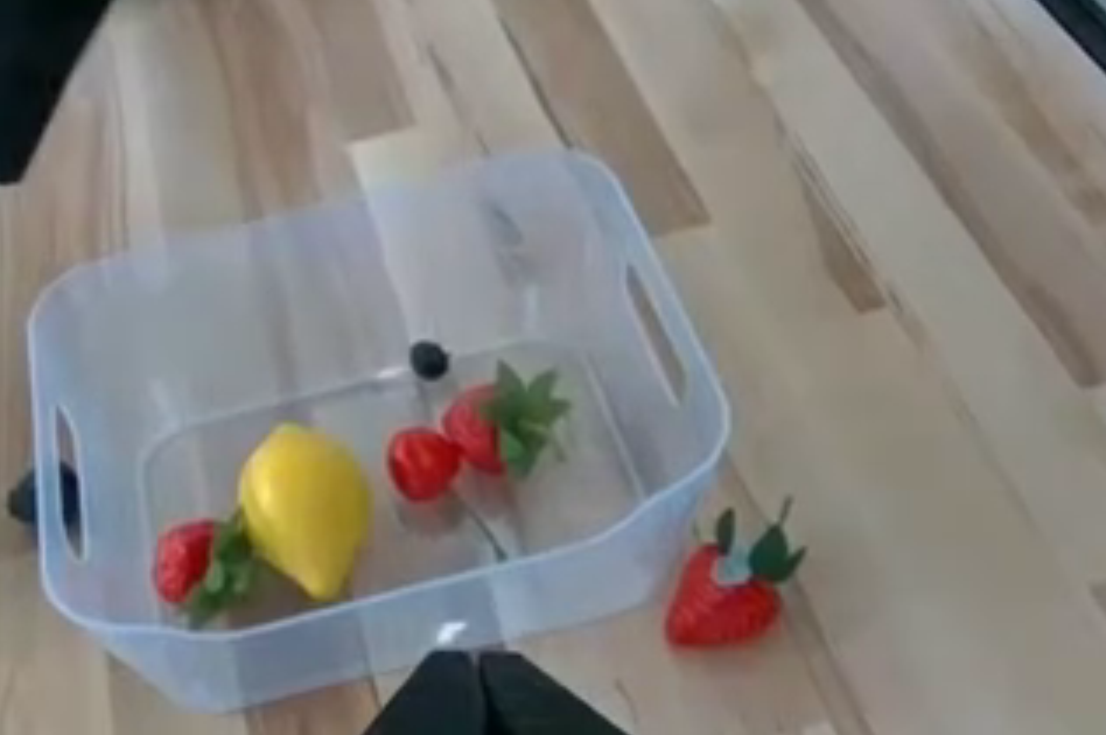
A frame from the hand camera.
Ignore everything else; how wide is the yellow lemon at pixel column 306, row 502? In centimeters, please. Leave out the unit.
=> 4
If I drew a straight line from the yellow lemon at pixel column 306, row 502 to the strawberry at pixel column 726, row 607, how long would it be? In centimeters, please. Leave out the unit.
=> 13
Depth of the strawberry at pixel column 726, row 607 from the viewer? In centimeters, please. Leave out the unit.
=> 35
